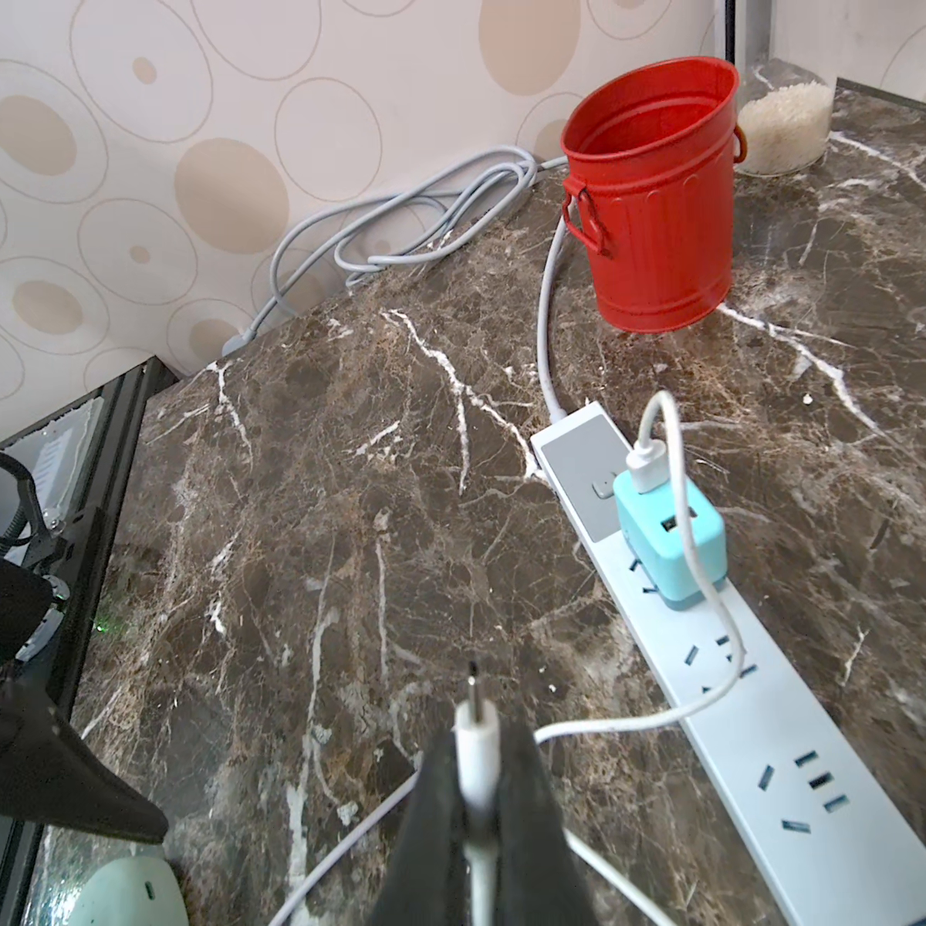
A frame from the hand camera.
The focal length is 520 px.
In this picture, the teal charger is positioned, with respect to the power strip, to the left.
In image terms, the vertical direction the power strip must move to reach the red bucket near 670,107 is up.
The displacement taking the teal charger near 645,509 to the red bucket near 670,107, expressed in the camera's left/right, up/down and forward/back, is 5.8 centimetres to the right, 22.1 centimetres up and 13.1 centimetres forward.
toward the power strip, the camera-relative depth direction for the red bucket near 670,107: closer
